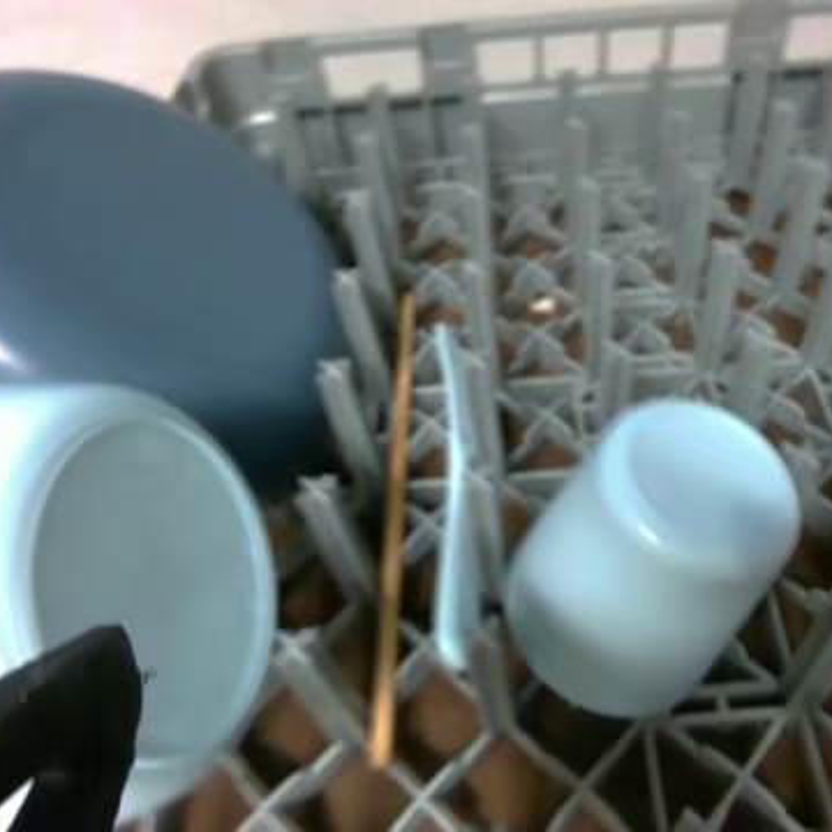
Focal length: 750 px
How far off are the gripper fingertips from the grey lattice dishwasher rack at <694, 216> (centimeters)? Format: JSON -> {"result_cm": 31.9}
